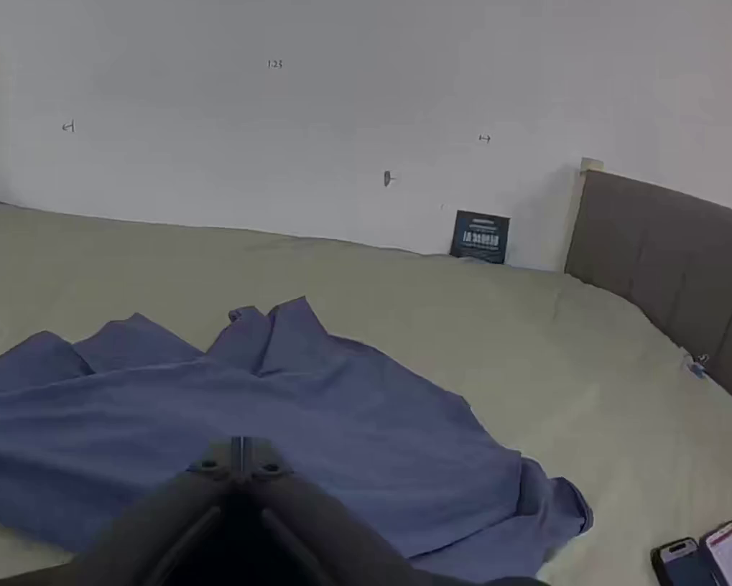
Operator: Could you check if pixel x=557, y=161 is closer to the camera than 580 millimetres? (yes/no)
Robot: No.
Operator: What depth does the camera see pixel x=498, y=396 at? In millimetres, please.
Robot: ~505 millimetres.
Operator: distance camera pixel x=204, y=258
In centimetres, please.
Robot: ~78.4 centimetres.
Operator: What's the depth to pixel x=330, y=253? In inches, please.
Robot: ~38.0 inches.
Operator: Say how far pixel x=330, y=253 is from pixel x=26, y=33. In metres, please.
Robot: ~1.200 metres.
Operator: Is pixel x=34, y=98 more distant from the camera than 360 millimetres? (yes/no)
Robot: Yes.
